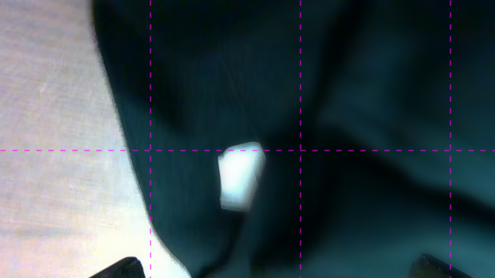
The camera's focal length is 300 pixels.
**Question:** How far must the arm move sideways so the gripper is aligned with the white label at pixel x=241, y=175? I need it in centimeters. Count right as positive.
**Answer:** -1.6

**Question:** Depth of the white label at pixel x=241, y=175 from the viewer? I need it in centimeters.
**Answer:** 14.5

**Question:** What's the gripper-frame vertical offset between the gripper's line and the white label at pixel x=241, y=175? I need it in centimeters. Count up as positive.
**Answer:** 0.5

